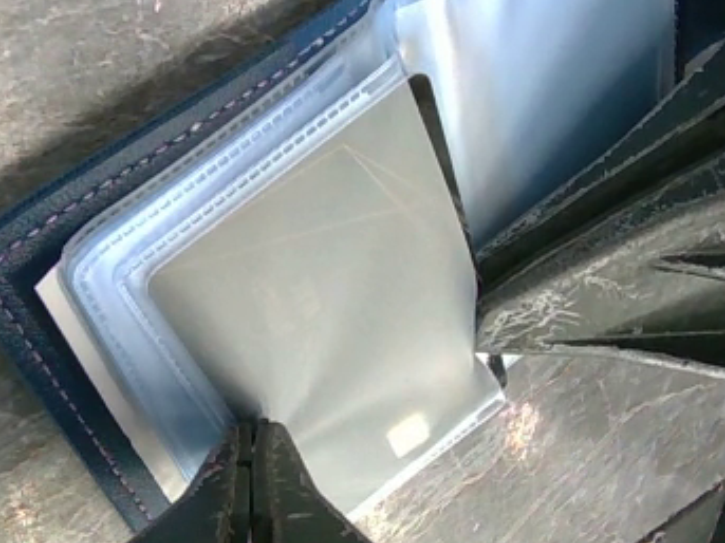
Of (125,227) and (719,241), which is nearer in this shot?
(125,227)

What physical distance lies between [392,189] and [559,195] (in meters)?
0.040

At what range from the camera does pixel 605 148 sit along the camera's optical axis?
0.186m

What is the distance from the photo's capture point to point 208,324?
0.128 m

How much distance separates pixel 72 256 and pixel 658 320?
117mm

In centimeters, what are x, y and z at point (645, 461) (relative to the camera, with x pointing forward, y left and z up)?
(30.1, -9.9, -6.8)

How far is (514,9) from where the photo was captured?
0.151m

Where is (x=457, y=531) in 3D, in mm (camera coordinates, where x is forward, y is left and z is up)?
(228, -26, -72)

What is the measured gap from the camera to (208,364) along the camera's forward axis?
0.431 feet

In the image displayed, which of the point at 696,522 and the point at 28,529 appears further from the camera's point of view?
the point at 696,522

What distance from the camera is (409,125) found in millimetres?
142

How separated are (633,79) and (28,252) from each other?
130 millimetres

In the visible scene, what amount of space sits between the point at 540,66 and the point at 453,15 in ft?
0.089

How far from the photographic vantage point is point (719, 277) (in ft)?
0.529

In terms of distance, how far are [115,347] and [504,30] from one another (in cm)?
8.7

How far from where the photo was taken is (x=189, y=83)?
122 millimetres

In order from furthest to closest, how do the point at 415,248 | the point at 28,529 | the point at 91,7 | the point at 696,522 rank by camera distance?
the point at 696,522, the point at 415,248, the point at 28,529, the point at 91,7

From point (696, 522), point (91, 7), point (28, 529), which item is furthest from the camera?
point (696, 522)

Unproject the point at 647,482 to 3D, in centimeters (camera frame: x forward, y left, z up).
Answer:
(31.1, -10.4, -7.8)

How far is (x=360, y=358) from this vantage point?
0.499ft

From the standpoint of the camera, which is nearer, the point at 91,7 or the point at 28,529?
the point at 91,7

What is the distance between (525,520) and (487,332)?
11.4 centimetres

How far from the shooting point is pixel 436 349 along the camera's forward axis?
0.538ft
